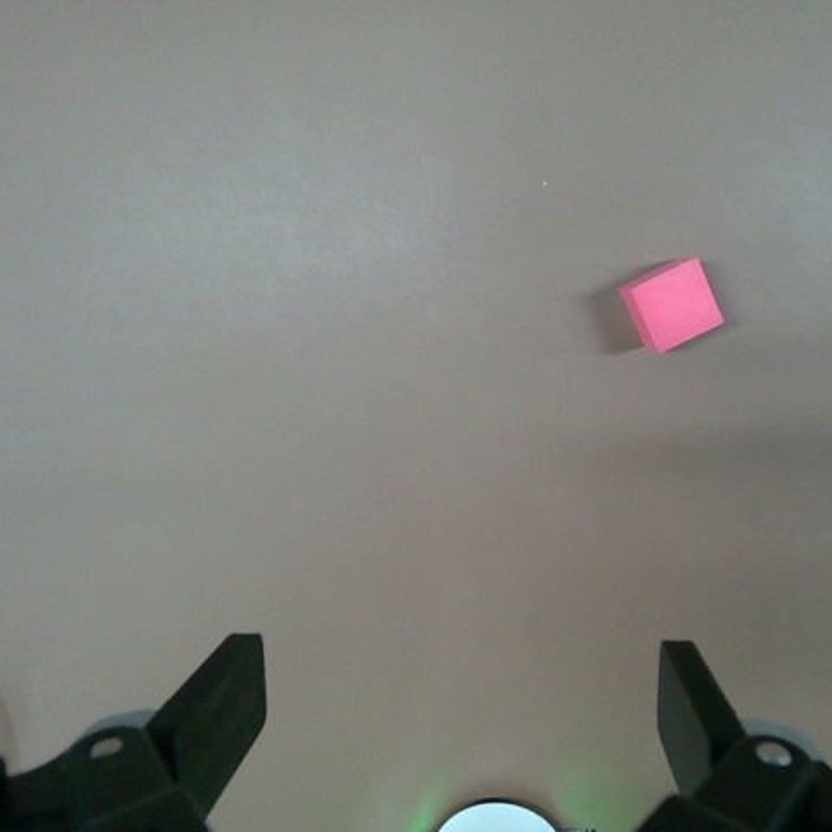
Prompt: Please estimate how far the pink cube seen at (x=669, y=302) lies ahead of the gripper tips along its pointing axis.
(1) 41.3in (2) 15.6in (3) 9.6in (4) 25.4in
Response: (2) 15.6in

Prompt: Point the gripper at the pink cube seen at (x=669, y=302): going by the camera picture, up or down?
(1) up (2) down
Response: (1) up

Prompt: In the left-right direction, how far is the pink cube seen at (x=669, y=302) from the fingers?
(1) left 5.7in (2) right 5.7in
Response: (2) right 5.7in

